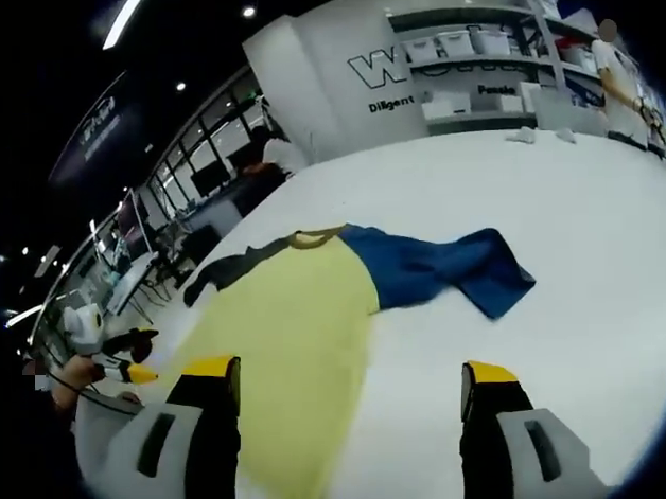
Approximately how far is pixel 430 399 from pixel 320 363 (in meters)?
0.12

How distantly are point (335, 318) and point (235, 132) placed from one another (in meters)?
4.20

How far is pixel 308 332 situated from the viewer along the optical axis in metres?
0.26

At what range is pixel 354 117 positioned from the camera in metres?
2.31

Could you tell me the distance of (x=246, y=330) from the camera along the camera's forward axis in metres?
0.31

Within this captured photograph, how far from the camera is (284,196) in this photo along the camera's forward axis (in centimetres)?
85.1

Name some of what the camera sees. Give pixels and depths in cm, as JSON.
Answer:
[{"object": "grey sleeve", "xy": [223, 270], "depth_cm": 48.9}, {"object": "blue sleeve", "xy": [440, 268], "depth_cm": 22.5}]

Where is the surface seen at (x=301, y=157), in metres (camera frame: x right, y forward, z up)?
(-0.334, 2.188, 0.964)

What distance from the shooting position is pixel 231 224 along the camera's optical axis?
2.23m

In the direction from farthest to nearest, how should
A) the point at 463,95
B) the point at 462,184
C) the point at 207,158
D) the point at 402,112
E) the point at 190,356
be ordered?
the point at 207,158, the point at 402,112, the point at 463,95, the point at 462,184, the point at 190,356

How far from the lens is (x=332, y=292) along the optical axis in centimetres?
30.0

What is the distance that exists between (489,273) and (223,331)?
39.8cm

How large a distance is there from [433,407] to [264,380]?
18.7 centimetres

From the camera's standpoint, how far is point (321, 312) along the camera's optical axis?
0.920 ft

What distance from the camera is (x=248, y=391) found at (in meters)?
0.22

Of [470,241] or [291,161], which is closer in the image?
[470,241]

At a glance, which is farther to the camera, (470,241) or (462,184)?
(462,184)

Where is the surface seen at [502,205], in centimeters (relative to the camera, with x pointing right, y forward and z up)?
(29.1, 30.3, 8.2)
